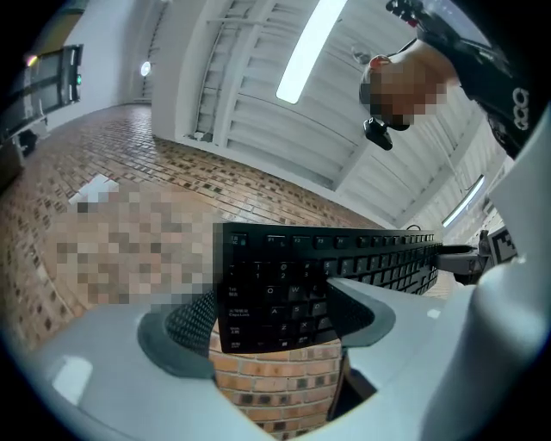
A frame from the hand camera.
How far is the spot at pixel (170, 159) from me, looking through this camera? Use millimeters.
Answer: It's 819 millimeters away.
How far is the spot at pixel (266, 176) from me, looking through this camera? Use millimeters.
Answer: It's 1139 millimeters away.
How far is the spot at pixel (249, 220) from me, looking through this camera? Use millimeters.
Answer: It's 709 millimeters away.
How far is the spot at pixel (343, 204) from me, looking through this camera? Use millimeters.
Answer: It's 1350 millimeters away.
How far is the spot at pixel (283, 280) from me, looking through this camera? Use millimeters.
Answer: It's 86 millimeters away.
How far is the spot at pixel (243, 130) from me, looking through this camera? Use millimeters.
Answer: It's 1329 millimeters away.
